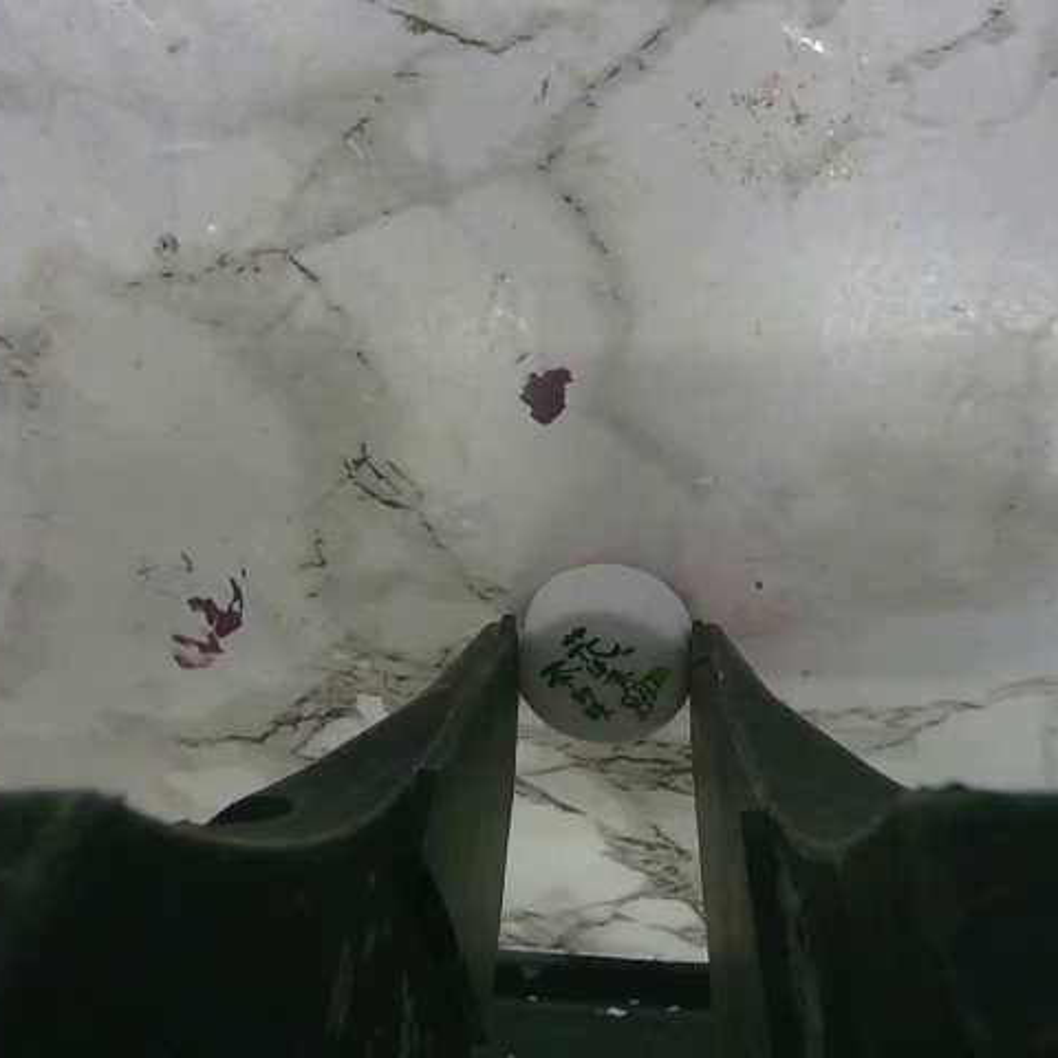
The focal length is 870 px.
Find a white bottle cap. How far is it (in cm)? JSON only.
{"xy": [607, 629], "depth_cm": 14.1}
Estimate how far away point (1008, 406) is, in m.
0.133
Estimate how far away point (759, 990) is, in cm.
6.3
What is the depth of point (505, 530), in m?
0.149
